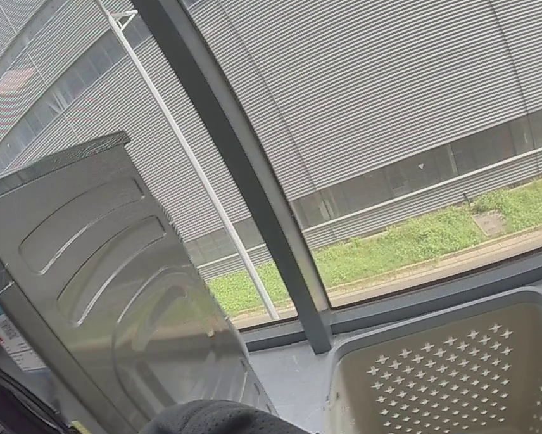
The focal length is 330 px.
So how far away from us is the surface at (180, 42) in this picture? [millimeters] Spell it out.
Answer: seven hundred forty-one millimetres
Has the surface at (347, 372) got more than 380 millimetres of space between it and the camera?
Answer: yes
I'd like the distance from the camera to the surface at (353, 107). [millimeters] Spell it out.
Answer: nine hundred one millimetres
